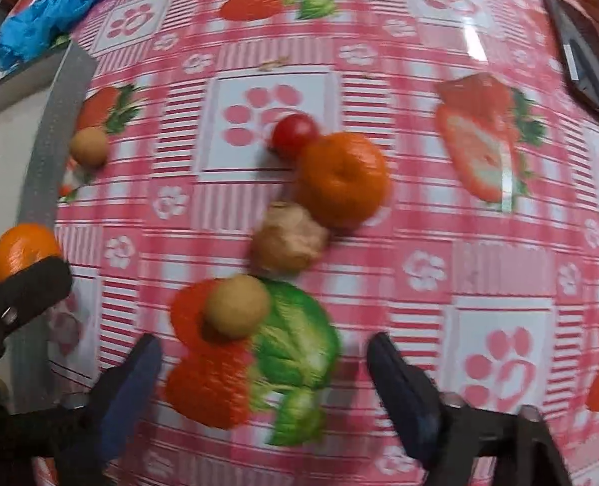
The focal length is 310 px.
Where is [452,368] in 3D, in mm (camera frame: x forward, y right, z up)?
(139, 83, -64)

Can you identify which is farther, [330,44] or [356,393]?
[330,44]

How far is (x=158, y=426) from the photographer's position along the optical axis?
149 millimetres

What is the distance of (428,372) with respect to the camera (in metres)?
0.141

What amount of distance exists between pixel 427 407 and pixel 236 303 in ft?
0.294

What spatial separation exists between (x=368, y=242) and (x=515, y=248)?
8.9 centimetres

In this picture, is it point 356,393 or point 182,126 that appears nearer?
point 356,393

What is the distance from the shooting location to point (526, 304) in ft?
0.455

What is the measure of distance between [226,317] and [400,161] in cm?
11.9

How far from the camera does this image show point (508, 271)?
0.142 metres

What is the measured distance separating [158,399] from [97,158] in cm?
16.0

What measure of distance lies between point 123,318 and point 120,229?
55 mm

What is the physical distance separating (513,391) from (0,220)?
1.339 feet

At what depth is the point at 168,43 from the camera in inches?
7.30

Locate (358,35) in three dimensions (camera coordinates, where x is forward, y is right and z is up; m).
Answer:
(0.171, 0.044, 0.139)

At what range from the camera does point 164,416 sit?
0.149m

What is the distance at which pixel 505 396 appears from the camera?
13.2 centimetres

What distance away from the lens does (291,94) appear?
0.168 meters

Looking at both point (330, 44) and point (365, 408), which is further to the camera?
point (330, 44)

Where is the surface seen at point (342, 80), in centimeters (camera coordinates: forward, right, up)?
(16.7, 2.8, 9.7)

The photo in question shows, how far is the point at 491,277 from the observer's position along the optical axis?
0.143 m
